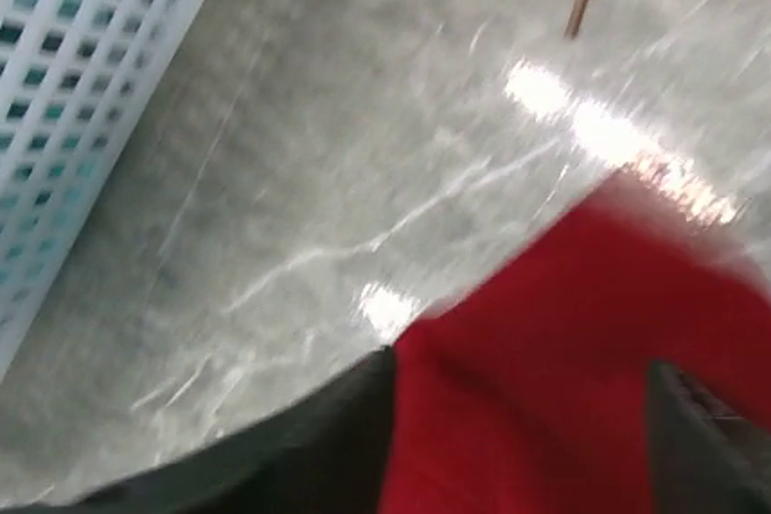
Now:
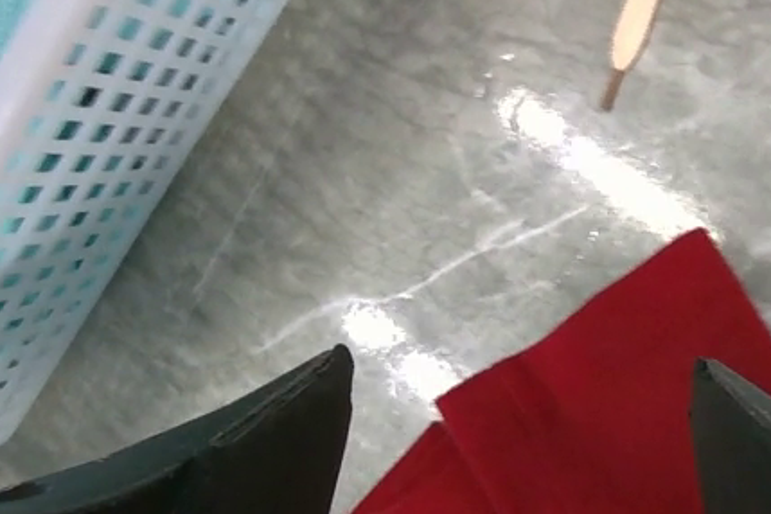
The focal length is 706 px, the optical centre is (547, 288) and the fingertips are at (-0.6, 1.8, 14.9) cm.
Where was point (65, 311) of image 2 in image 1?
[26, 275]
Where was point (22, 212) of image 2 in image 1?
out of view
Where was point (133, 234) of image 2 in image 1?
[93, 194]
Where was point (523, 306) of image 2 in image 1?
[493, 251]
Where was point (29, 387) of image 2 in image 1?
out of view
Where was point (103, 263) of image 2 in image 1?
[62, 224]
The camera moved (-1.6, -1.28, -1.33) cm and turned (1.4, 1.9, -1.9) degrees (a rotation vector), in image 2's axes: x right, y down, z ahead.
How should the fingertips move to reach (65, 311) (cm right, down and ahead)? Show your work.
Match in image 1: (26, 275)
Lens distortion: small
Corrected for the turn = (26, 275) rotated by (-1.4, -1.9, 1.9) degrees = (-10, 274)
Disparity in x = -10 - 65 = -75 px
Pixels from centre = -10 - 547 = -557 px
Depth = (focal length * move right - pixels from centre * move ahead) / disparity = (706 * (-1.6) - (-557) * (-1.33)) / (-75) = (-1129.6 - 740.81) / (-75) = -1870.41 / (-75) = 24.9 cm
Right of the camera ≈ -17.2 cm
Down from the camera ≈ 0.8 cm
From the fingertips = (right, down, depth) - fingertips = (-17.2, 0.8, 24.9) - (-0.6, 1.8, 14.9) = (-16.6, -1.0, 10.0) cm
Would the fingertips close on that exact spot? no
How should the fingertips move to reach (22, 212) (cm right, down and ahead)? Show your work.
Match in image 1: out of view, so can't triangulate
Depth ≈ 18.5 cm
Right of the camera ≈ -14.0 cm
Down from the camera ≈ -2.0 cm
From the fingertips = (right, down, depth) - fingertips = (-14.0, -2.0, 18.5) - (-0.6, 1.8, 14.9) = (-13.4, -3.8, 3.6) cm
Would the fingertips close on that exact spot? no
